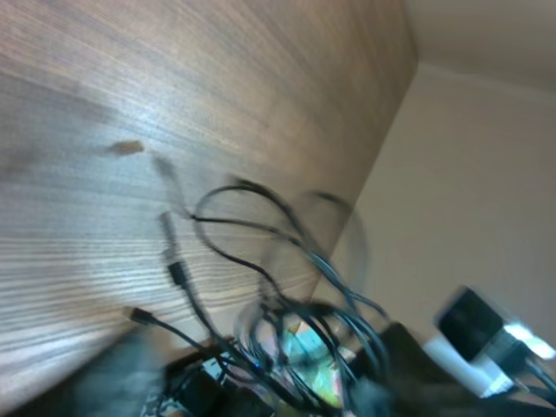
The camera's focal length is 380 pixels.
From the lens, point x=453, y=216 is about 92 cm away.
A string stretched from point x=482, y=59 to point x=453, y=216 would measure 36 cm.
Between point x=482, y=59 and point x=110, y=88, the one more in the foreground is point x=110, y=88.
Looking through the camera, point x=58, y=278 is about 35 cm away.
